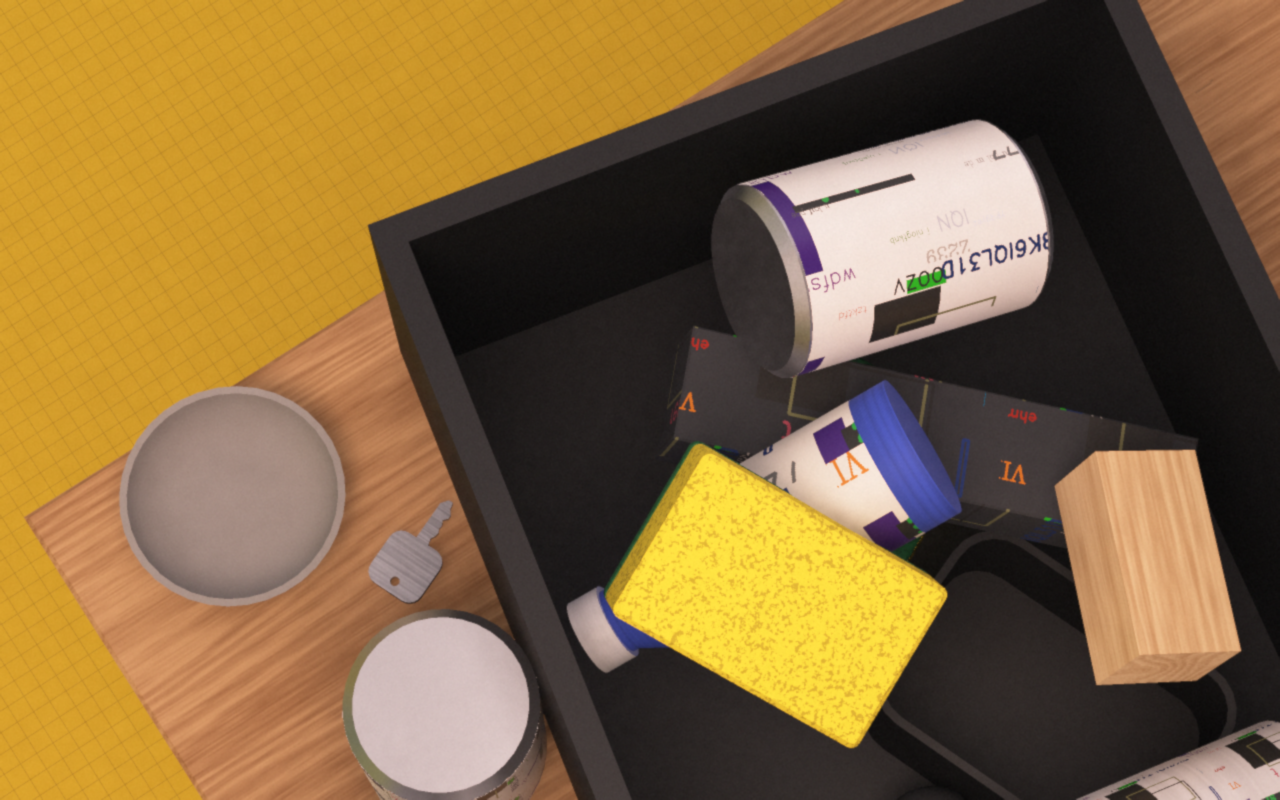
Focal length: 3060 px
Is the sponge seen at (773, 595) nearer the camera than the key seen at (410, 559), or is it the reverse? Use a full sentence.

Of the sponge seen at (773, 595) and the key seen at (410, 559), the one in front from the camera's view is the sponge.

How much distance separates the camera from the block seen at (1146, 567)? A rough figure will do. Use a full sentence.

Looking through the camera, the block seen at (1146, 567) is about 1.1 m away.

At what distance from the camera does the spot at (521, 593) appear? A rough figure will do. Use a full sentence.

Relative to the camera, the spot at (521, 593) sits at a depth of 1.1 m.

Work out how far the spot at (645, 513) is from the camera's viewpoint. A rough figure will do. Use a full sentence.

Measured from the camera, the spot at (645, 513) is 1.3 m away.

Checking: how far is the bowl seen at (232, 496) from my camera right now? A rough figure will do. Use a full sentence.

From the viewpoint of this photo, the bowl seen at (232, 496) is 1.3 m away.

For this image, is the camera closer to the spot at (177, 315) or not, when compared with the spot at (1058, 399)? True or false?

false

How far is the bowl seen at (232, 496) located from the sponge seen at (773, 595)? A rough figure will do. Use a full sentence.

Going straight from the bowl seen at (232, 496) to the sponge seen at (773, 595) covers 0.3 m.

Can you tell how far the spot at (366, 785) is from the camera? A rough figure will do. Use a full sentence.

From the viewpoint of this photo, the spot at (366, 785) is 1.2 m away.

